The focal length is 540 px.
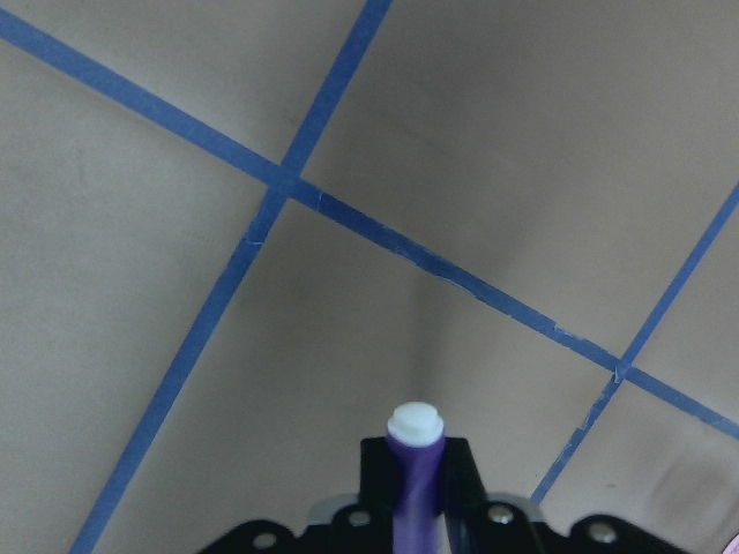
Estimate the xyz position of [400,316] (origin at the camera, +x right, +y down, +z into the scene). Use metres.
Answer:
(0.014, 0.020, 0.283)

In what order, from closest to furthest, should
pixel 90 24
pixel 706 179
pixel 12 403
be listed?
pixel 90 24 → pixel 12 403 → pixel 706 179

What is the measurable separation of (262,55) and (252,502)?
0.23m

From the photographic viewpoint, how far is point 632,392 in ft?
1.13

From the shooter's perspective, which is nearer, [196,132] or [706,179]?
[196,132]

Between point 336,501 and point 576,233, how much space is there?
0.23 meters

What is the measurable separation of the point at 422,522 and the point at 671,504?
332mm

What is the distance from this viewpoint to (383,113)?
9.82 inches

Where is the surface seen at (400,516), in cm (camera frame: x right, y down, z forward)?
(0.7, 6.4, 14.4)

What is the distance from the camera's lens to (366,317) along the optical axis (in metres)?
0.28

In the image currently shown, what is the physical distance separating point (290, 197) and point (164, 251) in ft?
0.20

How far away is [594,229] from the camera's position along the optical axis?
29.9cm

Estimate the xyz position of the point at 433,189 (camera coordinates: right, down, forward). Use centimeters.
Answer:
(3.0, -4.5, 26.7)

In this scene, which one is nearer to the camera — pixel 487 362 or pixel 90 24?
pixel 90 24

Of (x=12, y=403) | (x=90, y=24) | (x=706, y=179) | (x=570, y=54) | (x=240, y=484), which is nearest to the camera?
(x=90, y=24)

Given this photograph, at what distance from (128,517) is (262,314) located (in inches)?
5.05

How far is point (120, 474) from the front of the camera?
0.27m

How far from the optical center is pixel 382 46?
0.789 feet

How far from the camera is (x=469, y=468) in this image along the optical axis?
0.13m

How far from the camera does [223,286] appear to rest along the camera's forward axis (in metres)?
0.25

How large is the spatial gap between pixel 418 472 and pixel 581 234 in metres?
0.20

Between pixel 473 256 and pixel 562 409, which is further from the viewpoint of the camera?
pixel 562 409

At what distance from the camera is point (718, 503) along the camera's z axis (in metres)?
0.40
